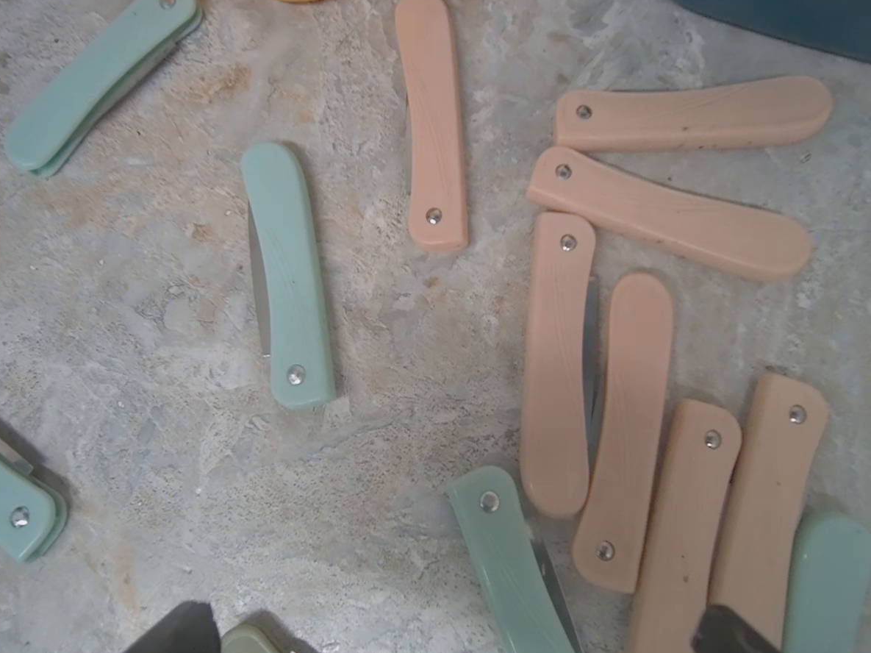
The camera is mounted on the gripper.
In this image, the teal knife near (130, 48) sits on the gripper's left.
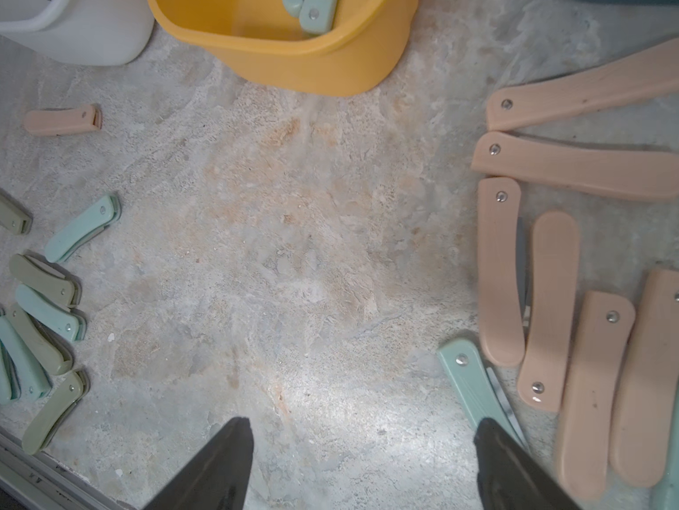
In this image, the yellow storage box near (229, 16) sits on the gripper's left.
